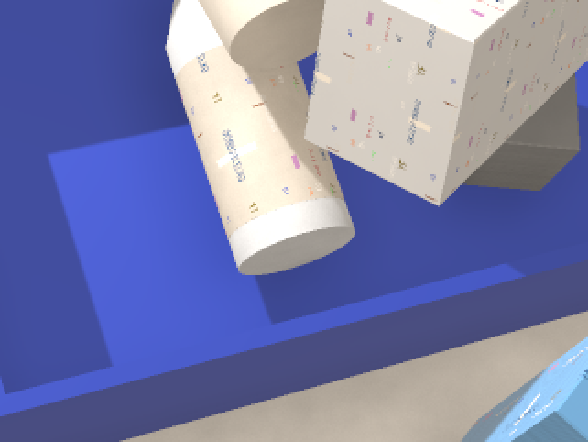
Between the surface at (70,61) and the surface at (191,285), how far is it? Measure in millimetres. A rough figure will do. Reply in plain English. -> Straight line: 128 millimetres.
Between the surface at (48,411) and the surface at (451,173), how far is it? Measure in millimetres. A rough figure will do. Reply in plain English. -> Straight line: 199 millimetres.
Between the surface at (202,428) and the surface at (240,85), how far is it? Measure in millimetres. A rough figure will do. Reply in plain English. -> Straight line: 163 millimetres.
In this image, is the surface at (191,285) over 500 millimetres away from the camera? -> Yes
